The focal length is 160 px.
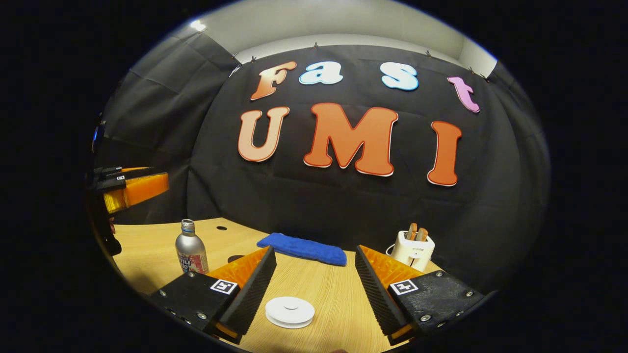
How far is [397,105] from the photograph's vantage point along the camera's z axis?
525 mm

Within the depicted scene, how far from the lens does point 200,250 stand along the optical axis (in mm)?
236

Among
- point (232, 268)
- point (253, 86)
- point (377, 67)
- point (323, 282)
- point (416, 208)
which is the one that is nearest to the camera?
point (232, 268)

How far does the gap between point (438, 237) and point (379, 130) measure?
567 millimetres

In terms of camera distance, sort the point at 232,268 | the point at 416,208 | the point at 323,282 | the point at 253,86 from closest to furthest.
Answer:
the point at 232,268 < the point at 323,282 < the point at 416,208 < the point at 253,86

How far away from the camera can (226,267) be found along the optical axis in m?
0.09

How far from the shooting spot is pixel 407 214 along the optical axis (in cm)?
52.7

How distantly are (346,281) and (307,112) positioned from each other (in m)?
0.78

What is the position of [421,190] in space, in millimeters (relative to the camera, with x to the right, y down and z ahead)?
(408, 45, 502)

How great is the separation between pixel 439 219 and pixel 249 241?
0.80 metres

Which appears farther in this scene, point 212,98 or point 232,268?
point 212,98

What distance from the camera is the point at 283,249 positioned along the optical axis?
0.54 m

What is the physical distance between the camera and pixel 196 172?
80.5cm

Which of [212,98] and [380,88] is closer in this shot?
[380,88]

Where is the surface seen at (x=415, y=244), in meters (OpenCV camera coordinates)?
(0.287, 0.207, 0.347)

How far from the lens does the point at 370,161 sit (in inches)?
22.42

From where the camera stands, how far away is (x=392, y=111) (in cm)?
53.0

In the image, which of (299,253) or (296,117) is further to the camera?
(296,117)

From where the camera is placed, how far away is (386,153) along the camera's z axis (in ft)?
1.79

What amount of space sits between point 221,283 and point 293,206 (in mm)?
614

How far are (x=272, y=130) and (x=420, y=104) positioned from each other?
2.317ft

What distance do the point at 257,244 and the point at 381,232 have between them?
510mm

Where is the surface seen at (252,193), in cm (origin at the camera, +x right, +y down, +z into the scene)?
(-31.1, 7.5, 73.1)
